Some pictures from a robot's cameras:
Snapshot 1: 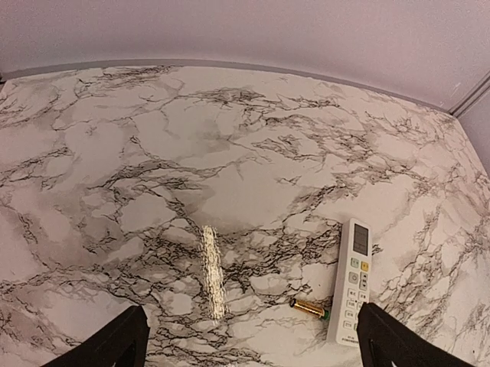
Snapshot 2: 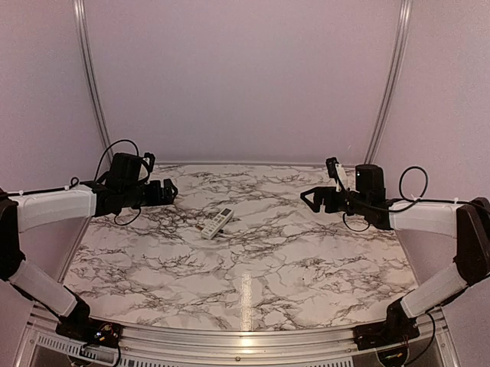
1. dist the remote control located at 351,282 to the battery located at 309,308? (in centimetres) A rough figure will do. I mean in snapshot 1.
5
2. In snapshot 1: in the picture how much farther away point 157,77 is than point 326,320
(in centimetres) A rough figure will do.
10
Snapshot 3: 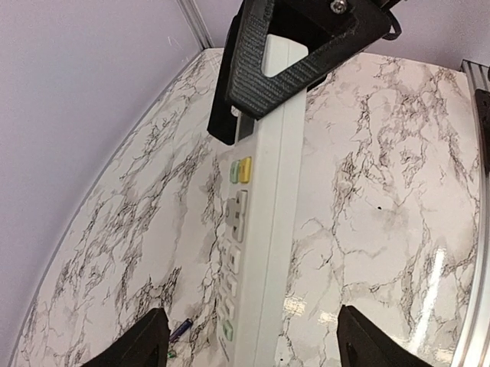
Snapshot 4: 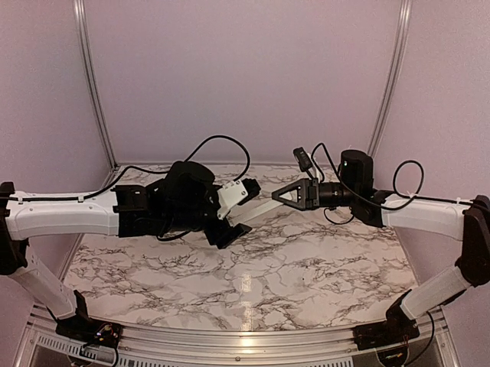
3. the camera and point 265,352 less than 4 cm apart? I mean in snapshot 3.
No.
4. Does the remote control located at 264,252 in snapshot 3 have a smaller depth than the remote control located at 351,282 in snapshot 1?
Yes.
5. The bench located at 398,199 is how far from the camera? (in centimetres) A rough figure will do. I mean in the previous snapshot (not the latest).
31
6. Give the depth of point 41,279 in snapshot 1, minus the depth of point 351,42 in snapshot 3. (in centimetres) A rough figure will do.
10
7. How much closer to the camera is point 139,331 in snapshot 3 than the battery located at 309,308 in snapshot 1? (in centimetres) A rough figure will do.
17
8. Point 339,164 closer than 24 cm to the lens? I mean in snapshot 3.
No.
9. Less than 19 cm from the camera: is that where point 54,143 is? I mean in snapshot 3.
No.
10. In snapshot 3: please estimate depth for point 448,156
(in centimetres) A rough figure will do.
31
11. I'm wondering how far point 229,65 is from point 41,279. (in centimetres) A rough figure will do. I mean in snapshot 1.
41
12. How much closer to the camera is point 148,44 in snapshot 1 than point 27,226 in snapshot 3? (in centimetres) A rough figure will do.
6
